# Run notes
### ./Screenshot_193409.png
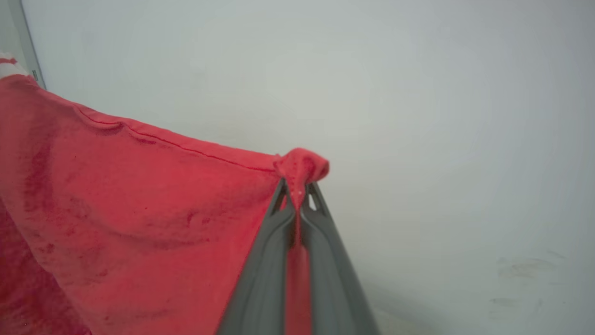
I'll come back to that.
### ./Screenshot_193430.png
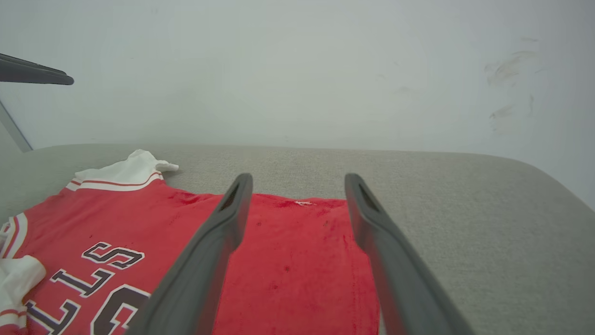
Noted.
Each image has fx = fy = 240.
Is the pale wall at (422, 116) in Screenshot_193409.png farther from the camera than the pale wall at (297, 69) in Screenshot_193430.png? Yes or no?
no
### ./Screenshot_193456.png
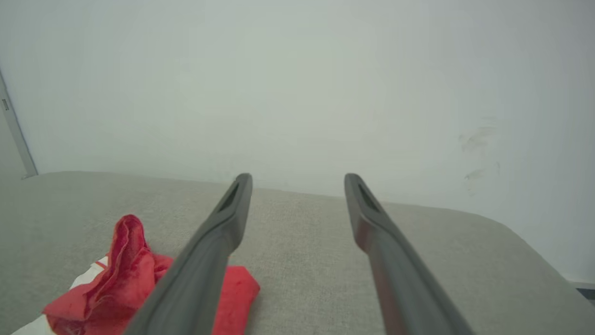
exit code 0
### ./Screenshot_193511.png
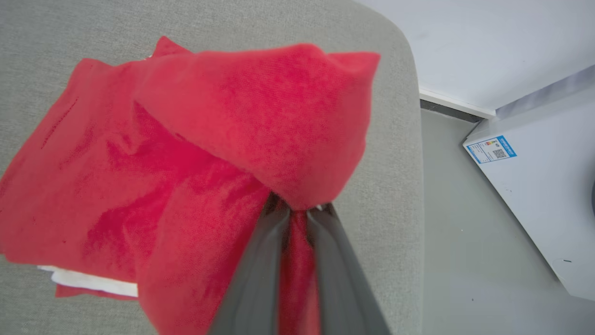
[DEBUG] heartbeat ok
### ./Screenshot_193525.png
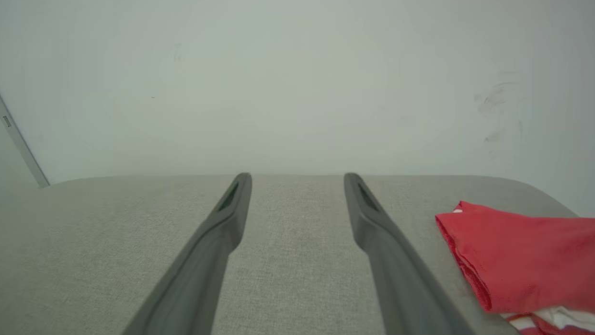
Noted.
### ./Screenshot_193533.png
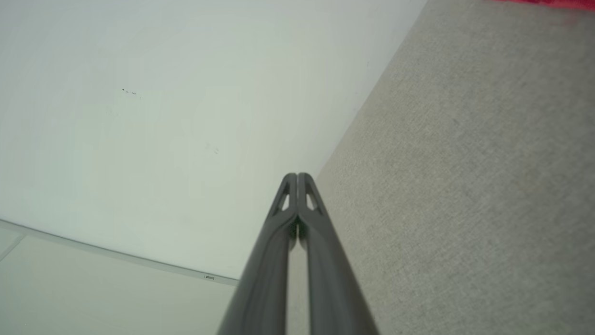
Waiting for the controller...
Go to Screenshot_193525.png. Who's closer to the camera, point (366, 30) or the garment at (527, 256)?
garment at (527, 256)
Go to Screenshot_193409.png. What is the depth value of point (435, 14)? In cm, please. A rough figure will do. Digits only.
33
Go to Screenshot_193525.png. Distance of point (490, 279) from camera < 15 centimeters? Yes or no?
no
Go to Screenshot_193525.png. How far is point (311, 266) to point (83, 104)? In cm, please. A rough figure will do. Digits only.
87
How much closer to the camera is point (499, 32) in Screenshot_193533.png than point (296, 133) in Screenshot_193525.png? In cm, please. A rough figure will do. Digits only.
44
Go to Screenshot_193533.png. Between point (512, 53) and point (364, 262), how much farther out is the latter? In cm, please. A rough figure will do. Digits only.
9
